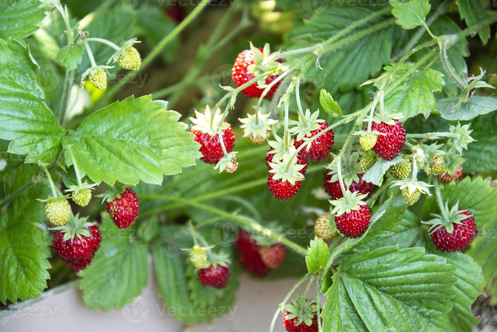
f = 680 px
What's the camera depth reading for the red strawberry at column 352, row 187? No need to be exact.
0.22 m
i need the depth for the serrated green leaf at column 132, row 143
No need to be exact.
0.23 m
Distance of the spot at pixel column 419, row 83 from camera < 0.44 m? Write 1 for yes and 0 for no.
1
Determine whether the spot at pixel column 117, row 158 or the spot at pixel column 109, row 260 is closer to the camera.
the spot at pixel column 117, row 158
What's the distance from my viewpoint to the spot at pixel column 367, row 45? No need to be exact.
0.26 m
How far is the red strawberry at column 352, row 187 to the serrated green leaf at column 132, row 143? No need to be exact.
0.08 m
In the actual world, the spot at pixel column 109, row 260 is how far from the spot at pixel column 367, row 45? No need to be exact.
0.13 m
